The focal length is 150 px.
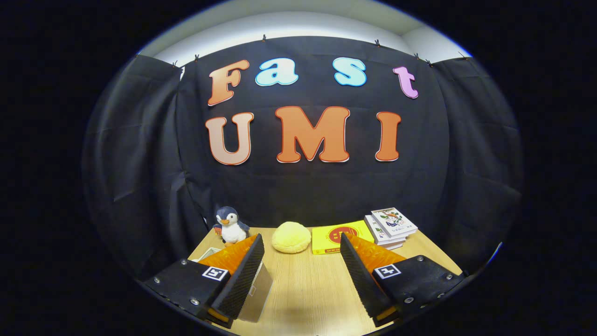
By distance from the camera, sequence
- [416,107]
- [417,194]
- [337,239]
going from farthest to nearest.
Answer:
1. [417,194]
2. [416,107]
3. [337,239]

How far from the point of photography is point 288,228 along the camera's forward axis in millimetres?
605

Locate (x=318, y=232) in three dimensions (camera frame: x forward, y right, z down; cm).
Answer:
(67.5, 8.1, 31.8)

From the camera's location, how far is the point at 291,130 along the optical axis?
0.722 m

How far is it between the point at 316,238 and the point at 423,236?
0.589 m

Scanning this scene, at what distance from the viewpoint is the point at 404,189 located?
81.7cm

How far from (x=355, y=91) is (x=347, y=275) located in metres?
0.967

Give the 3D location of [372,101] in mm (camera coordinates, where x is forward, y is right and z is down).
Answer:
(673, 378, -451)

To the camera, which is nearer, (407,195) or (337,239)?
(337,239)

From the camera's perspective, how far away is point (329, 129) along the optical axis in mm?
714

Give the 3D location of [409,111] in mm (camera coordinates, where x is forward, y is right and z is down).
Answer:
(679, 647, -431)

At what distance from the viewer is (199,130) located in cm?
75.3

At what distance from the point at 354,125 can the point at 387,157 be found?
282mm

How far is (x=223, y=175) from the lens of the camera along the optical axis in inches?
31.93

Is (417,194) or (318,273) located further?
(417,194)

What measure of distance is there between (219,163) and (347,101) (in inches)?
31.34

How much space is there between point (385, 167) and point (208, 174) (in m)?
1.055

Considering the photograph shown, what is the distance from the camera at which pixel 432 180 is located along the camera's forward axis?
2.522 ft

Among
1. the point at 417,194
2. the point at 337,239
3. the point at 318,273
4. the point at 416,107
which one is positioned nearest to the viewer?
the point at 318,273

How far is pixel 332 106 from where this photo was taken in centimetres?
68.3

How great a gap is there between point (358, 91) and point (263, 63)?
561 millimetres

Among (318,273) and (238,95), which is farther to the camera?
(238,95)

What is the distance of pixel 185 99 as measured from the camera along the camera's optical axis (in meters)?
0.697
